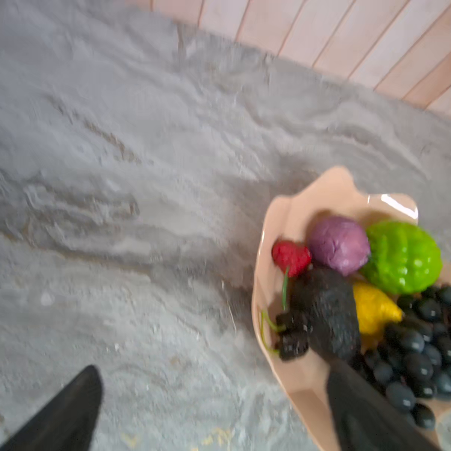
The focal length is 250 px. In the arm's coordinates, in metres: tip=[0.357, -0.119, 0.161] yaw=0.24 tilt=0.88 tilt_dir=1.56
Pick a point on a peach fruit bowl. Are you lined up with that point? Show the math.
Peach fruit bowl: at (332, 196)
Spot straight below the gripper: (163, 356)
Gap right in the picture ≈ 0.168 m
Gap up in the picture ≈ 0.148 m
Picture right, in the arm's axes = (cos(yaw), sin(yaw)) = (cos(0.24), sin(0.24)) = (0.971, 0.238)
Picture up, in the arm's axes = (-sin(yaw), cos(yaw)) = (-0.238, 0.971)
Move = gap right · picture right + gap up · picture up = 0.168 · (0.971, 0.238) + 0.148 · (-0.238, 0.971) = (0.128, 0.184) m
Goal = tip + move = (0.357, -0.119) + (0.128, 0.184) = (0.485, 0.065) m
Distance to move = √(0.128² + 0.184²) = 0.224 m
Lined up (within 0.02 m)? 0.224 ≥ 0.02, so no
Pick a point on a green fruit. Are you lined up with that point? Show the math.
Green fruit: at (402, 268)
Spot straight below the gripper: (163, 356)
Gap right in the picture ≈ 0.209 m
Gap up in the picture ≈ 0.069 m
Picture right, in the arm's axes = (cos(yaw), sin(yaw)) = (cos(0.24), sin(0.24)) = (0.971, 0.238)
Picture up, in the arm's axes = (-sin(yaw), cos(yaw)) = (-0.238, 0.971)
Move = gap right · picture right + gap up · picture up = 0.209 · (0.971, 0.238) + 0.069 · (-0.238, 0.971) = (0.187, 0.117) m
Goal = tip + move = (0.357, -0.119) + (0.187, 0.117) = (0.544, -0.002) m
Distance to move = √(0.187² + 0.117²) = 0.221 m
Lined up (within 0.02 m)? 0.221 ≥ 0.02, so no
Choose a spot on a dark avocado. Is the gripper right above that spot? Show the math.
Dark avocado: at (322, 293)
Spot straight below the gripper: (163, 356)
Gap right in the picture ≈ 0.132 m
Gap up in the picture ≈ 0.048 m
Picture right, in the arm's axes = (cos(yaw), sin(yaw)) = (cos(0.24), sin(0.24)) = (0.971, 0.238)
Picture up, in the arm's axes = (-sin(yaw), cos(yaw)) = (-0.238, 0.971)
Move = gap right · picture right + gap up · picture up = 0.132 · (0.971, 0.238) + 0.048 · (-0.238, 0.971) = (0.117, 0.078) m
Goal = tip + move = (0.357, -0.119) + (0.117, 0.078) = (0.474, -0.041) m
Distance to move = √(0.117² + 0.078²) = 0.141 m
Lined up (within 0.02 m)? 0.141 ≥ 0.02, so no
